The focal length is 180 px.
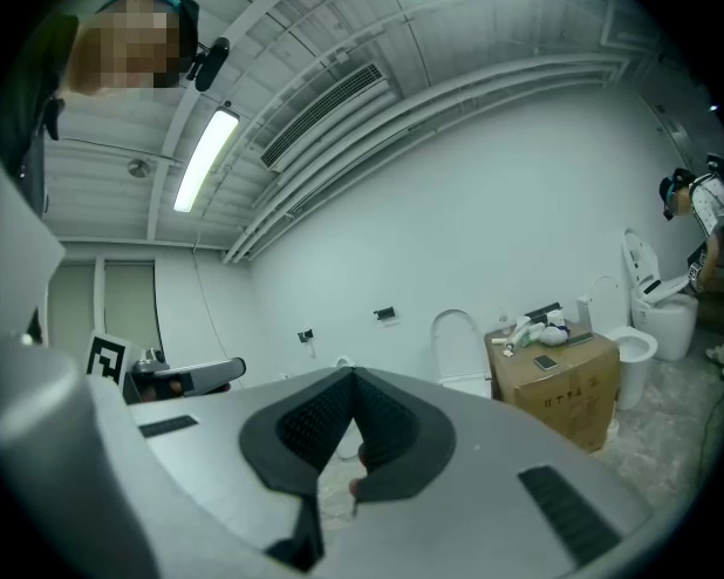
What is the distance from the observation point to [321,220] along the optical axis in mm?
2066

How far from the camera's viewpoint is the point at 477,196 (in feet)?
4.14

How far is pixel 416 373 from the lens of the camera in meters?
1.62

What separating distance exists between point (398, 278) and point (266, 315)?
232.6cm

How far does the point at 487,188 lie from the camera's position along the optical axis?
120.8 cm

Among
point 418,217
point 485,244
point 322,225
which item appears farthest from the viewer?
point 322,225

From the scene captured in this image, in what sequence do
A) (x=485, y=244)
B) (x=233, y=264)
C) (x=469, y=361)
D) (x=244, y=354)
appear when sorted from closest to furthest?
1. (x=469, y=361)
2. (x=485, y=244)
3. (x=244, y=354)
4. (x=233, y=264)

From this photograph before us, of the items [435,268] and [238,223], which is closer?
[435,268]

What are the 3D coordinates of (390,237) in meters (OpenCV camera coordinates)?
(0.281, -0.507, 1.667)

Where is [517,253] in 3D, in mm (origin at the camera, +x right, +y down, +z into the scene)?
(1252, -275, 1152)

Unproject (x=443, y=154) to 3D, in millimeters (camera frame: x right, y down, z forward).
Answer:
(790, -1281, 1348)

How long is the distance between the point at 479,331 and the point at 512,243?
0.77 m

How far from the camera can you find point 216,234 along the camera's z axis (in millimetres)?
2305

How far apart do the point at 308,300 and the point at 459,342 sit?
5.841 ft

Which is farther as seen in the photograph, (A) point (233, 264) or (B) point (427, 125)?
(A) point (233, 264)

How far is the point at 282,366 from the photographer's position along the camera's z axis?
2654 millimetres

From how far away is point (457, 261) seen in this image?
4.579ft

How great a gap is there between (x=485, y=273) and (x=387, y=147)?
5.220 ft

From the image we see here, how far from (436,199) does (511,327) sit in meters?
1.25

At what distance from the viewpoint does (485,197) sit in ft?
4.03

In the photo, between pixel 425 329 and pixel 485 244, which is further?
pixel 425 329

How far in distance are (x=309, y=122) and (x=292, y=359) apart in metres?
2.92

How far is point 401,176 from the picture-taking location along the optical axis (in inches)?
61.60
